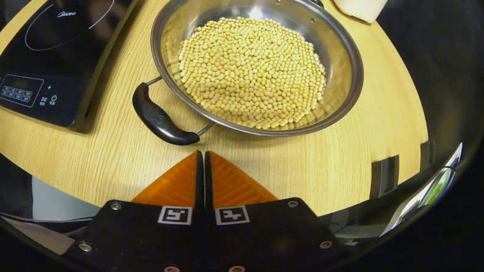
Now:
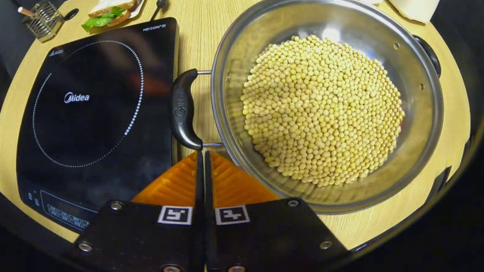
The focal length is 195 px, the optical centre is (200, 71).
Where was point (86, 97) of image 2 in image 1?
[73, 13]
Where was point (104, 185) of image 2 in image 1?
[61, 56]
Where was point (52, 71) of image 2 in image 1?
[55, 3]
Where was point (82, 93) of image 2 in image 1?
[71, 12]
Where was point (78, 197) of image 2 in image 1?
[38, 67]
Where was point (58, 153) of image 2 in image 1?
[39, 43]
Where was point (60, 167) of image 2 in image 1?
[37, 50]
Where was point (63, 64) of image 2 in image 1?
out of view
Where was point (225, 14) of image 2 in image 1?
out of view
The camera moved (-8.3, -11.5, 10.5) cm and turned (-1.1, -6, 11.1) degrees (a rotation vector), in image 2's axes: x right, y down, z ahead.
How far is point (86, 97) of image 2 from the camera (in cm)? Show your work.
Same point in image 1: (73, 13)
Lens distortion: too large to triangulate
Estimated depth ≈ 20.1 cm
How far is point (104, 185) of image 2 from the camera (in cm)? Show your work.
Same point in image 1: (61, 56)
Lens distortion: too large to triangulate
Estimated depth ≈ 13.8 cm
